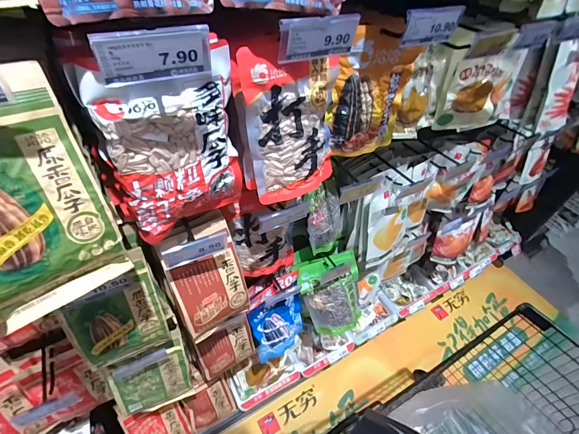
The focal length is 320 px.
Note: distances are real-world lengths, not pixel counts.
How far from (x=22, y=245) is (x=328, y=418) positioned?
4.335ft

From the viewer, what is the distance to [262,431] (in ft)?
4.050

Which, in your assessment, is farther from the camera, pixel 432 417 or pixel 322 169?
pixel 432 417

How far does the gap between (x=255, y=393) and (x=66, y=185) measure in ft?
3.499

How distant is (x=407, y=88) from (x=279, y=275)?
0.556m

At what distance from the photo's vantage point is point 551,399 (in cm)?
92.4

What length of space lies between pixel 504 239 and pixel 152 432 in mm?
1855

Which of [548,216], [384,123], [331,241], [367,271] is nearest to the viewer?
[384,123]

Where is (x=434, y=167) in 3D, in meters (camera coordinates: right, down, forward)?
(0.424, -0.144, 0.931)

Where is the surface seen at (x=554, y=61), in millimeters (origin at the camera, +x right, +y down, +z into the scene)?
(641, -376, 768)

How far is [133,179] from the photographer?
39.0 centimetres

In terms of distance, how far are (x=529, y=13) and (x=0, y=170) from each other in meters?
0.927

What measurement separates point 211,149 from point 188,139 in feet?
0.119

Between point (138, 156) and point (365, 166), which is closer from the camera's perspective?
point (138, 156)

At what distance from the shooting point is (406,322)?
1601mm

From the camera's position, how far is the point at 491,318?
166.1 cm

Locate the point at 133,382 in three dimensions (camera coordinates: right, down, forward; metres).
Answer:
(-0.358, 0.381, 0.733)

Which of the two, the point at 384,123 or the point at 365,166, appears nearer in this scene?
the point at 384,123

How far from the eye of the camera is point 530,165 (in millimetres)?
1206

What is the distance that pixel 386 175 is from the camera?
828 mm

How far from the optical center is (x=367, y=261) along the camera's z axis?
35.90 inches

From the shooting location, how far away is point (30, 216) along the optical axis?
0.319 metres

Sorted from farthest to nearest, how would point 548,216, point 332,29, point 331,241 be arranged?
point 548,216, point 331,241, point 332,29
